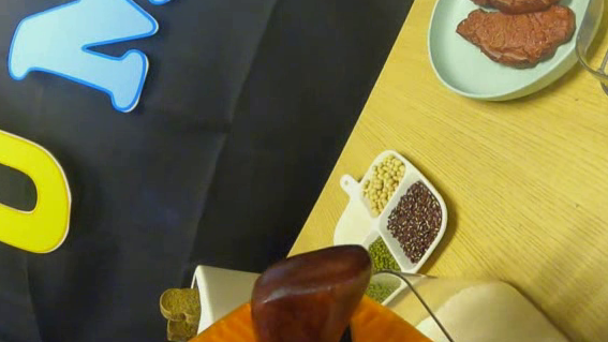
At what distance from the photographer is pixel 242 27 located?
0.491 meters

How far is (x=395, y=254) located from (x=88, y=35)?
57.5 cm

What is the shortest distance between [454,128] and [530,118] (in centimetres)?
9.1

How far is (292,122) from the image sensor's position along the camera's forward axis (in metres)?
0.567

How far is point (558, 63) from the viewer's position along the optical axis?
0.180m

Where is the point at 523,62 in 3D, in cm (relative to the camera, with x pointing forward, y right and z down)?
(22.6, 17.8, -9.6)

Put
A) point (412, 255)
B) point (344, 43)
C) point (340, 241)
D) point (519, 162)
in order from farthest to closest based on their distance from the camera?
point (344, 43) → point (340, 241) → point (412, 255) → point (519, 162)

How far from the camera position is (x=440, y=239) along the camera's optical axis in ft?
0.893

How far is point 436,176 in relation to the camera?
12.55 inches

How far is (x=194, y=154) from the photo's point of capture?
0.562 meters

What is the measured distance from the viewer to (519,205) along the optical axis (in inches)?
8.67

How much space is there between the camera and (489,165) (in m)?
0.259

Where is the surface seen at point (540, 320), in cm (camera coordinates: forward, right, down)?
(15.5, 14.2, 10.6)

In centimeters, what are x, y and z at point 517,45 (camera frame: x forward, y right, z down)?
(22.8, 17.7, -11.4)

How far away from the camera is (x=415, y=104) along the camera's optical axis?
386mm

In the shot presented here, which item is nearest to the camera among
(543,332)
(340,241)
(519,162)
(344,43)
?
(543,332)

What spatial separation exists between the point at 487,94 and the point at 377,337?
0.742ft

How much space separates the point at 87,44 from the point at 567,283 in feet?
2.233

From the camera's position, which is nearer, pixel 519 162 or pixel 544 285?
pixel 544 285

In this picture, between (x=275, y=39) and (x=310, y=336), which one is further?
(x=275, y=39)

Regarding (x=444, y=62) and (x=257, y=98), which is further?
(x=257, y=98)

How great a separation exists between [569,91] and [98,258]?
78.6 centimetres

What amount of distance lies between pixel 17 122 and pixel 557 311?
2.571 feet
